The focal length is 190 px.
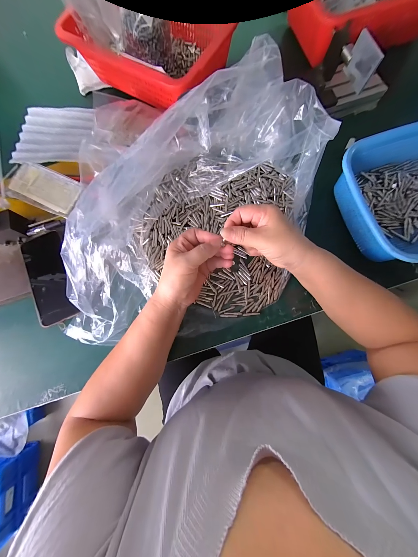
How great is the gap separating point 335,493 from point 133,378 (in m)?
0.232

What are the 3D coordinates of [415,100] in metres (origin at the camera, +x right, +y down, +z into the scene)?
(0.509, -0.439, 0.478)

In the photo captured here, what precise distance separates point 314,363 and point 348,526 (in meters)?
0.452

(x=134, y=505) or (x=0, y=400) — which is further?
(x=0, y=400)

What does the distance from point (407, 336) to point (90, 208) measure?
1.655 feet

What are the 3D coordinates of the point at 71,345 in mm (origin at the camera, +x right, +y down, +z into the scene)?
(-241, 117, 339)

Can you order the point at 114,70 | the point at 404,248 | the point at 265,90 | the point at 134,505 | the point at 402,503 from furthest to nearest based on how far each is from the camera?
the point at 114,70 → the point at 404,248 → the point at 265,90 → the point at 134,505 → the point at 402,503

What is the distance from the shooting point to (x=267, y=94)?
284mm

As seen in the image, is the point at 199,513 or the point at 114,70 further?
the point at 114,70

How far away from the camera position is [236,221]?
0.902 feet

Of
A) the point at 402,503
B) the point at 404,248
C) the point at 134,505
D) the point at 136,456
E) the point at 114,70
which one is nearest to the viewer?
the point at 402,503

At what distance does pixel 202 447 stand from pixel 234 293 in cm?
20.9

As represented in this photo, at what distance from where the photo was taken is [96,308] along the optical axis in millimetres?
334

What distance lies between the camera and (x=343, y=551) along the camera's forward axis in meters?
0.120

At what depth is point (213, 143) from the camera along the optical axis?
0.342 metres

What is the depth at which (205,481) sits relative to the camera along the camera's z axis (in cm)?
16.3

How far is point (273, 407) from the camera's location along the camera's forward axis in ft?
0.754

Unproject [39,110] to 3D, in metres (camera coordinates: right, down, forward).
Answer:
(-0.384, -0.383, 0.441)

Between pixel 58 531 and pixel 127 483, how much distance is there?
0.055 meters

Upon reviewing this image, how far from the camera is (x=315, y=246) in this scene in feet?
0.836

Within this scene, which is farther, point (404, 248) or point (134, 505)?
point (404, 248)

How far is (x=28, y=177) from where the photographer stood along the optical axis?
13.97 inches

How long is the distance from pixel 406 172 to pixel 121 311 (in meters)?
0.574
